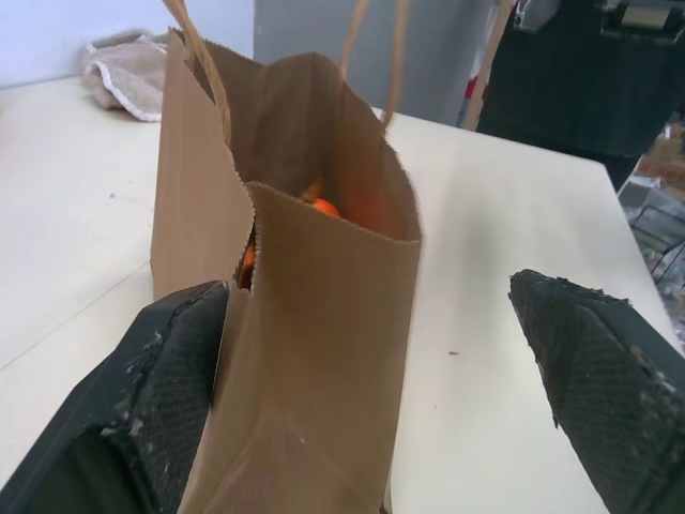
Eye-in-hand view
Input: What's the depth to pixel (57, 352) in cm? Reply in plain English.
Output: The distance between the lens and pixel (57, 352) is 24.2 cm.
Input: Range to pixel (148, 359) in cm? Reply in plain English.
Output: From where the picture was taken, pixel (148, 359) is about 6.3 cm away.
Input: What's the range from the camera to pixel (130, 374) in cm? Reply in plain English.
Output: The depth of pixel (130, 374) is 6.1 cm.
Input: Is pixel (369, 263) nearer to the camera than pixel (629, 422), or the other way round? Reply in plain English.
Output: Between pixel (629, 422) and pixel (369, 263), the lens is nearest to pixel (629, 422).
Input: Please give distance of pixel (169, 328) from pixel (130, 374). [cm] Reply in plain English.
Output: Straight-line distance, pixel (169, 328) to pixel (130, 374): 1.1 cm.
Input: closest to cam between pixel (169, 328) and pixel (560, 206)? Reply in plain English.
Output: Pixel (169, 328) and pixel (560, 206) differ in depth, and the closer of them is pixel (169, 328).
